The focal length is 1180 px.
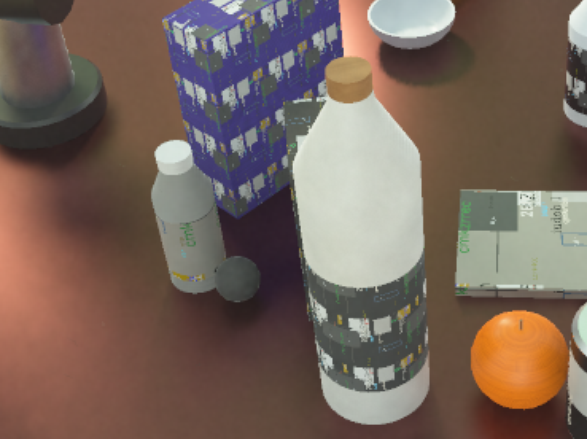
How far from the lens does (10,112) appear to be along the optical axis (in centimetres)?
123.2

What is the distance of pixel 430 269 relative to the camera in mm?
1051

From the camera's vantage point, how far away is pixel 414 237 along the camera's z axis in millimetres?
822

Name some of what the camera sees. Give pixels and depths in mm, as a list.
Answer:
- bottle (363, 250): 804 mm

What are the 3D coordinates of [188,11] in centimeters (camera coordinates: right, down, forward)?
(-9.1, -18.0, 102.7)

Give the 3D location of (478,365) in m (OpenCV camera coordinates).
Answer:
(0.142, 0.112, 0.904)

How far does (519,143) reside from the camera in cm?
116.6

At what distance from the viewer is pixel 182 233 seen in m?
1.011

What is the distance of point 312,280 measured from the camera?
856mm

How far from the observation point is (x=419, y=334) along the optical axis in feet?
2.918

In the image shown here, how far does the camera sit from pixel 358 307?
0.842m
